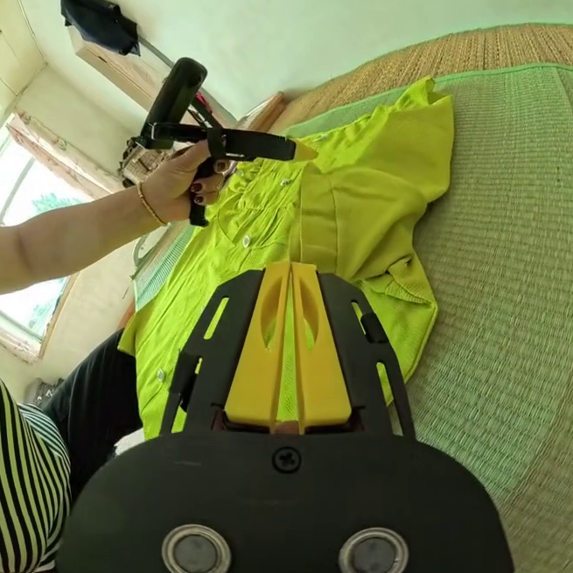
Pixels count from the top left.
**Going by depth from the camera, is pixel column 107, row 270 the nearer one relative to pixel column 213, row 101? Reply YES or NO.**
NO

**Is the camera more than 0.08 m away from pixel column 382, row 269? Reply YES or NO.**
YES

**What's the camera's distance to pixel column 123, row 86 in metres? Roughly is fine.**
about 1.22 m

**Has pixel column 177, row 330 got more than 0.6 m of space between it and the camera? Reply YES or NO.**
NO

